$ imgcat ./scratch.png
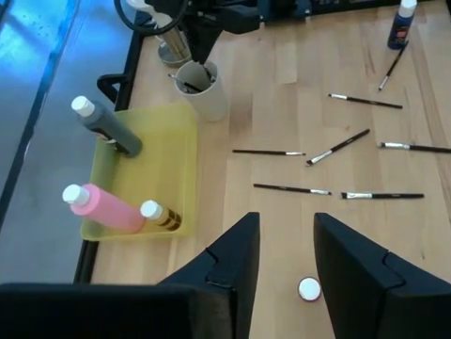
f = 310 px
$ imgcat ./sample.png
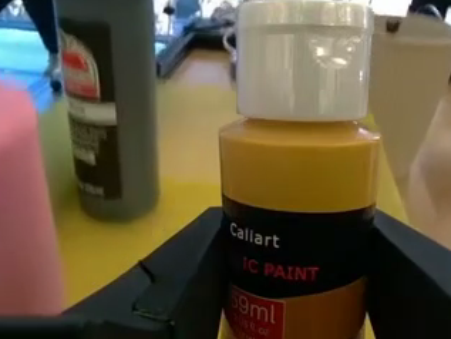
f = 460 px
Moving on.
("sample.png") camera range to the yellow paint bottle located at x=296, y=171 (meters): 0.082
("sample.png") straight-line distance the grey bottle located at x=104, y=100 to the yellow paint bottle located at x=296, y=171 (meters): 0.181
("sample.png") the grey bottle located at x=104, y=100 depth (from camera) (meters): 0.242
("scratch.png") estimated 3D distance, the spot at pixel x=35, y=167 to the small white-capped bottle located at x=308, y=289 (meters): 1.946
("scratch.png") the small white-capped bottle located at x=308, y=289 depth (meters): 0.378
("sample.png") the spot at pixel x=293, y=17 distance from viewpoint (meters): 0.080
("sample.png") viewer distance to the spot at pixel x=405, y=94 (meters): 0.302
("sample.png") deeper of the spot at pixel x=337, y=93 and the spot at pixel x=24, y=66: spot at pixel x=24, y=66
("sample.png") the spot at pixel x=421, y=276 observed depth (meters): 0.072
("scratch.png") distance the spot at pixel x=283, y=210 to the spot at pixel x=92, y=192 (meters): 0.306
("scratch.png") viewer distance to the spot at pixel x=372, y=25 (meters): 0.638
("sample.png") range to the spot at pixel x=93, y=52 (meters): 0.230
